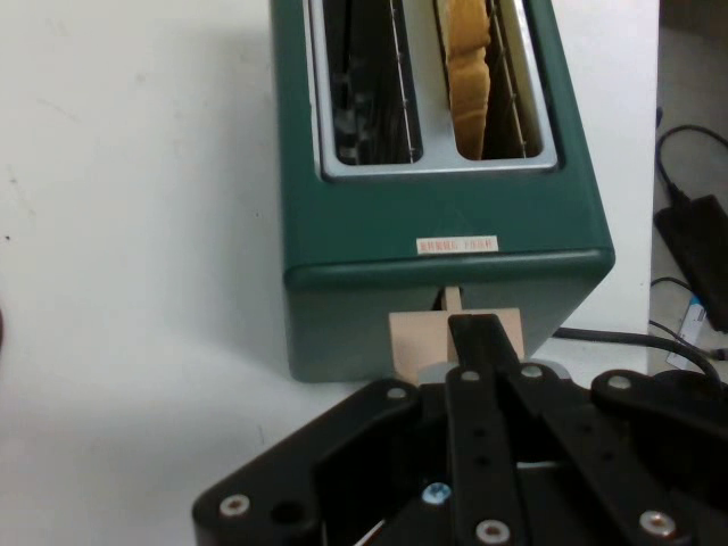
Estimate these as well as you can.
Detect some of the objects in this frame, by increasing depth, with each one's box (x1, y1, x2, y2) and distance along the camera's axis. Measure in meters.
1. bread slice: [436, 0, 490, 160], 0.248 m
2. green toaster: [271, 0, 614, 382], 0.255 m
3. black power adapter: [654, 125, 728, 332], 1.036 m

